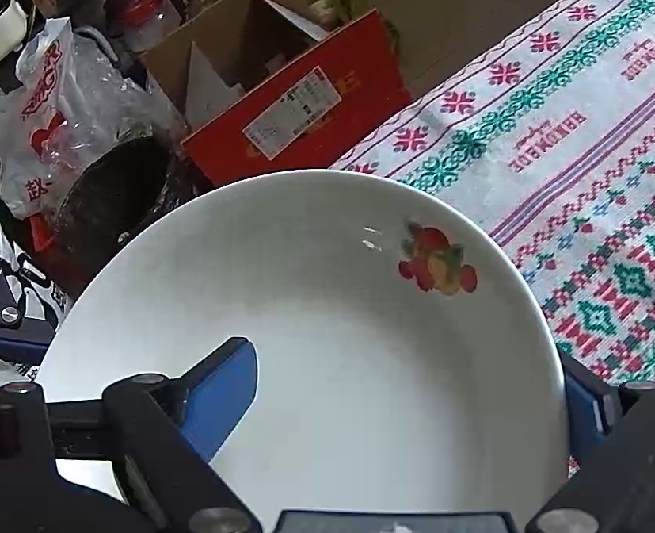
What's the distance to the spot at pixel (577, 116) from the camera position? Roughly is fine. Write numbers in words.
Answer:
Twenty-three centimetres
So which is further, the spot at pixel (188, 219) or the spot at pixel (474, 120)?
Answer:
The spot at pixel (474, 120)
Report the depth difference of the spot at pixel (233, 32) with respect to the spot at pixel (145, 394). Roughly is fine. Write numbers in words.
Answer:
Eighty-six centimetres
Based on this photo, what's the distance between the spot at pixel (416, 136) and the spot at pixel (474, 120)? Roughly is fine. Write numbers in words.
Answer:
Three centimetres
